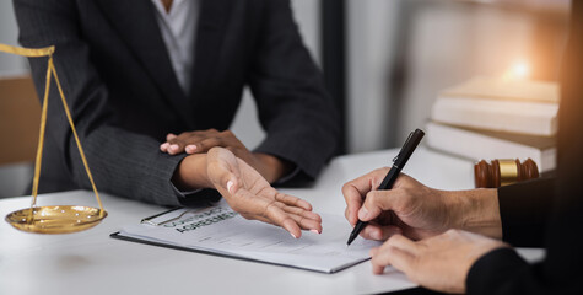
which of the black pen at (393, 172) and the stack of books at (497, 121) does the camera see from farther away The stack of books
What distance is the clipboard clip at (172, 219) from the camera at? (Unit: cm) 111.0cm
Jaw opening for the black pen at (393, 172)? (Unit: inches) 0.4in
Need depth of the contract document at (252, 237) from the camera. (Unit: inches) 41.0in
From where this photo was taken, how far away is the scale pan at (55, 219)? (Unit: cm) 102.4cm
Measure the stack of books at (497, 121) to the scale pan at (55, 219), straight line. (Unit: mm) 640mm
